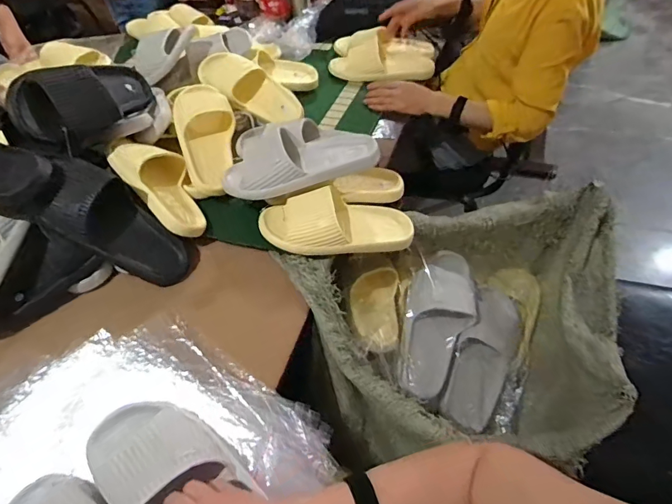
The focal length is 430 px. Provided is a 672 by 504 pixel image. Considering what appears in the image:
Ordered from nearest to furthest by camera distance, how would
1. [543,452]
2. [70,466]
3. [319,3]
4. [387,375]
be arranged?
[70,466] < [543,452] < [387,375] < [319,3]

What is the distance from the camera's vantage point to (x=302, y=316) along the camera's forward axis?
0.649 meters

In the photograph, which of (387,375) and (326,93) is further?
(326,93)

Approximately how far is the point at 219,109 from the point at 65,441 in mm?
595

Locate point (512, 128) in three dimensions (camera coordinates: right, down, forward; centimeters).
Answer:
(39.8, -28.0, 96.6)

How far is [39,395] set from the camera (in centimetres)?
54.9

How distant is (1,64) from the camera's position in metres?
1.052

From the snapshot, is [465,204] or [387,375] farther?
[465,204]

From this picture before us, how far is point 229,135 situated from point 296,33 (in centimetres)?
63.3

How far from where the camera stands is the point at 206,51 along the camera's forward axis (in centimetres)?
101.1

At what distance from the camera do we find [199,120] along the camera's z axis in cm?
80.1

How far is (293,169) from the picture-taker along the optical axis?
2.325ft

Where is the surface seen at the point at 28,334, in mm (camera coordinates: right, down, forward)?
(-468, 126, 651)

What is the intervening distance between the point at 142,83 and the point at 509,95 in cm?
82.5

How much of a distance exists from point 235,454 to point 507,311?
1.974 ft

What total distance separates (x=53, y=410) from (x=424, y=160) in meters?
1.047

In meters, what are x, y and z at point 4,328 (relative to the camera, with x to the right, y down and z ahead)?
(-0.508, 0.117, 0.655)

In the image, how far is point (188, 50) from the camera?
39.59 inches

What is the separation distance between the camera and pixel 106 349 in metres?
0.579

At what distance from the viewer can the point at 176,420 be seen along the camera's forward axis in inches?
19.61

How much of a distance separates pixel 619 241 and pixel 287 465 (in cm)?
193.3

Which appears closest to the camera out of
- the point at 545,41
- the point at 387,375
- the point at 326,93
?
the point at 387,375

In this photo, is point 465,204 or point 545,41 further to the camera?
point 465,204
